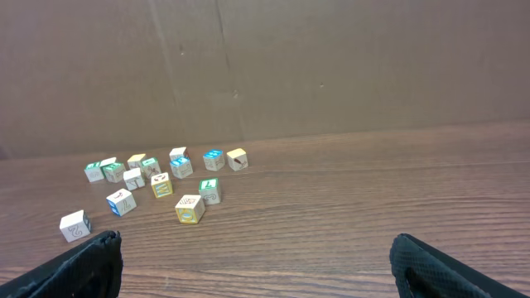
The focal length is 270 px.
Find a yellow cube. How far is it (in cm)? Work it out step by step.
Position in the image: (161, 182)
Opposite edges: (158, 175), (164, 195)
Size in pixels = √((164 − 158)² + (195 − 175)²) = 21 px
Actual size ≈ 3.9 cm
Depth = focal length × actual size ÷ size in pixels = 270 × 3.9 ÷ 21 = 50.1 cm
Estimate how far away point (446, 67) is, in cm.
52.7
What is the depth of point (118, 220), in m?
0.435
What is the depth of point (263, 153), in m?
0.580
